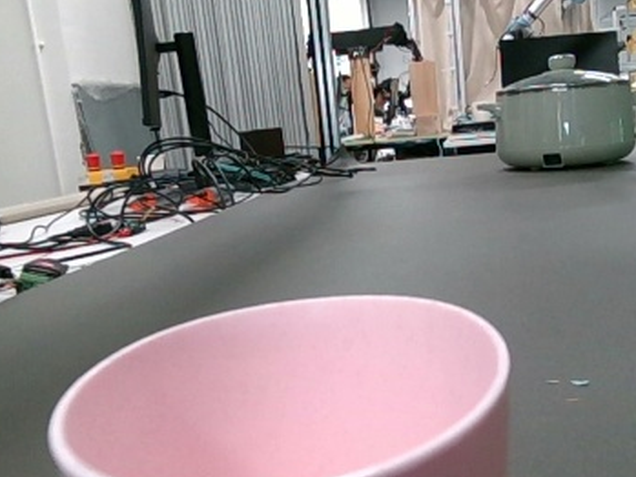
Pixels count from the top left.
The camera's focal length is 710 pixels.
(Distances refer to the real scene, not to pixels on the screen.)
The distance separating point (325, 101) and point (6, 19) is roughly 147 cm.
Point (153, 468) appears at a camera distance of 13 cm.
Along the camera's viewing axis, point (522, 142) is 121 cm out.
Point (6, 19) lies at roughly 269 cm from the camera.
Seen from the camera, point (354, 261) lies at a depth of 62 cm.
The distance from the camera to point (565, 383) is 30 cm.
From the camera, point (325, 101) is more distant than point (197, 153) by 38 cm.
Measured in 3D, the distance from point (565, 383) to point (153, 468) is 21 cm.
